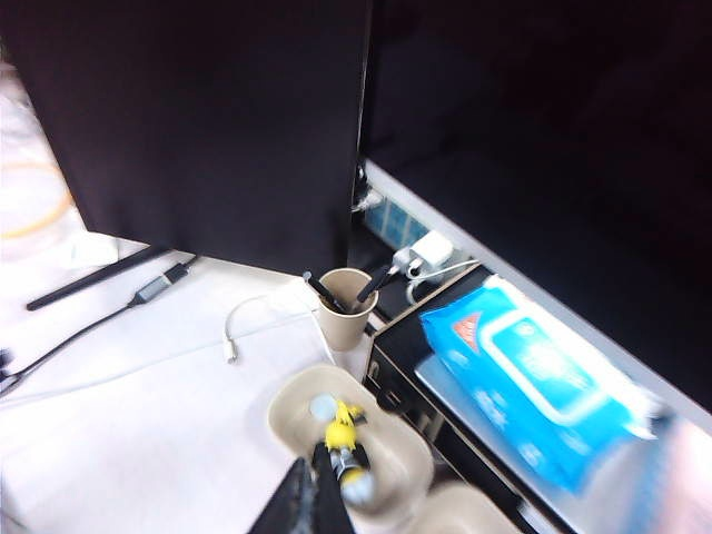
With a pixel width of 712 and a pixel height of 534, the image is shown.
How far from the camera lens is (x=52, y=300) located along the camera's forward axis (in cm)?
67.0

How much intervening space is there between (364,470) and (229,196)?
343mm

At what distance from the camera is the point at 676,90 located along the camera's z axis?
0.944 feet

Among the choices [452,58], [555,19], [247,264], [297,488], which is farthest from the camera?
[247,264]

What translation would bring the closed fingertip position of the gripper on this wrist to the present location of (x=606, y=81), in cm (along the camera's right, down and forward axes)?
(16.0, -15.1, 21.8)

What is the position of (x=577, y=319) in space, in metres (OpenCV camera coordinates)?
(0.179, 0.045, 0.422)

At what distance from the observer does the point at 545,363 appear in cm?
49.7

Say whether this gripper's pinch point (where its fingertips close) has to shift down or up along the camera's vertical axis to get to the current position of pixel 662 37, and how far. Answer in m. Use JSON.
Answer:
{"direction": "up", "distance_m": 0.163}

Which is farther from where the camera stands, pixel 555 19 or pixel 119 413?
pixel 119 413

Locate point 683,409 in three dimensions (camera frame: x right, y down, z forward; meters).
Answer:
(0.243, 0.110, 0.385)

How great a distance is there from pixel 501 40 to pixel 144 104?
0.35m

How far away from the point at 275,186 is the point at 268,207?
3.7cm

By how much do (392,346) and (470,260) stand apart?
220mm

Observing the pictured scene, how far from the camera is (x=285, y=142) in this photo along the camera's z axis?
0.52 metres

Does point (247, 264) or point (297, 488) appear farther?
point (247, 264)

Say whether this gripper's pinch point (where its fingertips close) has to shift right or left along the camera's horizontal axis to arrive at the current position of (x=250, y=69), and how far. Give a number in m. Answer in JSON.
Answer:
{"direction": "left", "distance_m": 0.092}

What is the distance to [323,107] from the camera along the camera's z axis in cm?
47.5

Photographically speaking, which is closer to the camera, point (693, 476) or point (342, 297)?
point (693, 476)

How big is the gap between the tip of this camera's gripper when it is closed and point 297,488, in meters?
0.01

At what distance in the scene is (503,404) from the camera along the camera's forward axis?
0.47 m

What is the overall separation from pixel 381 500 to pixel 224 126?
0.43 meters

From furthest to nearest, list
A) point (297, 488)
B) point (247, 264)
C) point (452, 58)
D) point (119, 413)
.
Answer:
point (247, 264) → point (119, 413) → point (452, 58) → point (297, 488)

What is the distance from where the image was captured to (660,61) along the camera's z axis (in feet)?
0.94

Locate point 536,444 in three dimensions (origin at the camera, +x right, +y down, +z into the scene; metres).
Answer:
(0.156, 0.160, 0.455)

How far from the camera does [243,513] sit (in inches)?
20.75

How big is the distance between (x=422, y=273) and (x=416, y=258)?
0.089 ft

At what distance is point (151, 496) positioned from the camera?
527mm
